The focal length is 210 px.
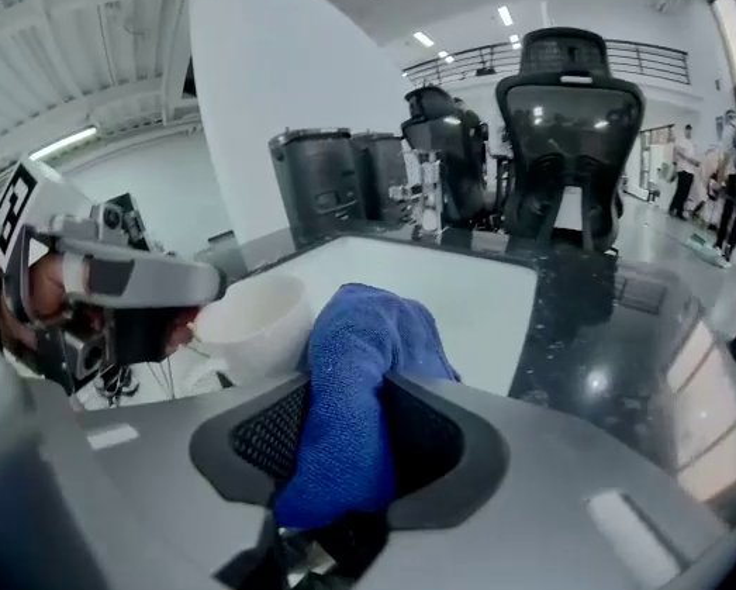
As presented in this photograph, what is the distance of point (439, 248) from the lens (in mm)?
395

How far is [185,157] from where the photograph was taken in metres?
2.367

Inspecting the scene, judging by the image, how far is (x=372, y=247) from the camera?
496 mm

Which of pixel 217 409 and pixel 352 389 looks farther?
pixel 352 389

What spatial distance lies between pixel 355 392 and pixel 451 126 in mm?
1210

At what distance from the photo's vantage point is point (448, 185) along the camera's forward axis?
111.3 centimetres

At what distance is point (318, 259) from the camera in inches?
19.25

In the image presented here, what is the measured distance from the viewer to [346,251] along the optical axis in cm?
54.1

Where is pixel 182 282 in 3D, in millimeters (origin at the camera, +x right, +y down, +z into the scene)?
(-101, -4, 92)

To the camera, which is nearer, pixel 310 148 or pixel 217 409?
pixel 217 409

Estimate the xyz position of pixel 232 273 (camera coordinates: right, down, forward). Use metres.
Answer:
(-0.285, -0.039, 0.398)

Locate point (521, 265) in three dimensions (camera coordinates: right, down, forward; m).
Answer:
(0.245, -0.041, 0.299)

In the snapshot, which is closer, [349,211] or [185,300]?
[185,300]

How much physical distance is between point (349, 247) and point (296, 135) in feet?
3.298

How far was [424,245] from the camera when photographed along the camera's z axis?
1.362 feet

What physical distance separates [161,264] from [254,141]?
106.9cm

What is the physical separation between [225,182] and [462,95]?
5.731 meters

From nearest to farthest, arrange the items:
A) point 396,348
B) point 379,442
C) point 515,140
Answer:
point 379,442 < point 396,348 < point 515,140

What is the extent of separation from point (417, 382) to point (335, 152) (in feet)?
4.966

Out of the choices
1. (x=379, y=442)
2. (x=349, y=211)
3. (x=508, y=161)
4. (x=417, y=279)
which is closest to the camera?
(x=379, y=442)

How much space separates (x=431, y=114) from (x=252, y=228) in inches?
42.88

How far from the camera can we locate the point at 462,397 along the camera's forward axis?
0.077 meters

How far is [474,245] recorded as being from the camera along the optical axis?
371 mm
